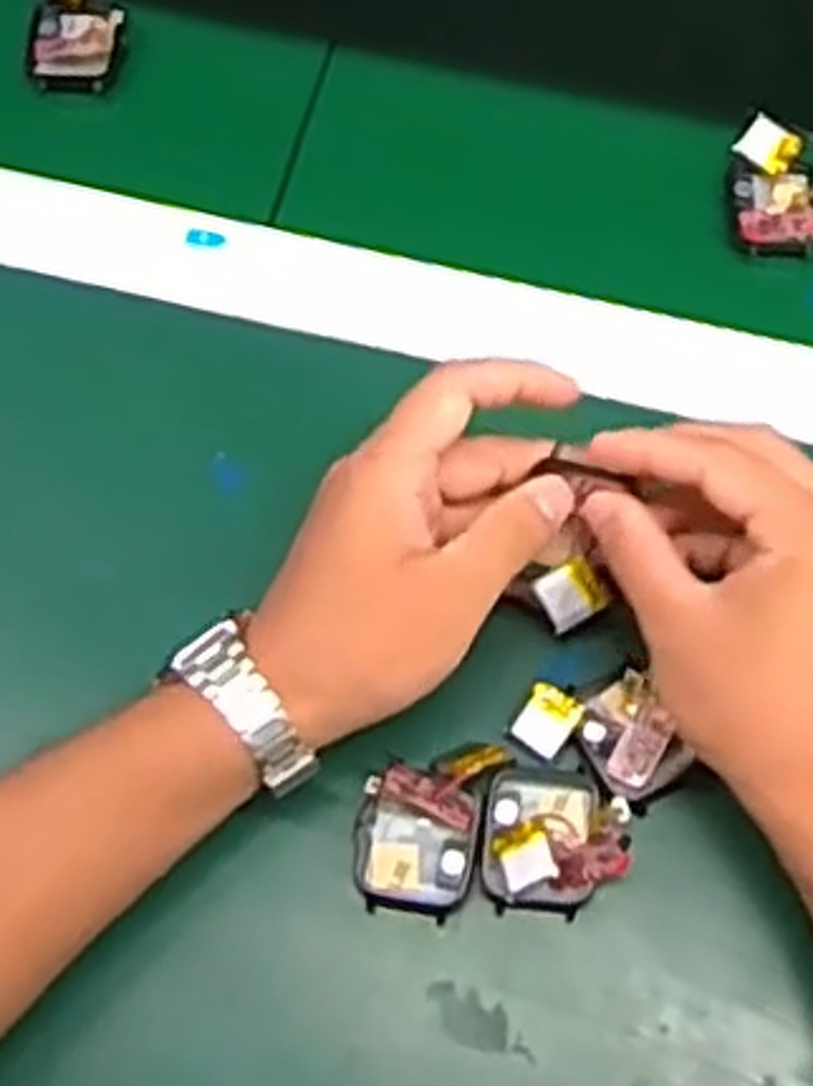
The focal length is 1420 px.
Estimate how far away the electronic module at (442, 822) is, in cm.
46.0
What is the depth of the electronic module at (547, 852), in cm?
45.6
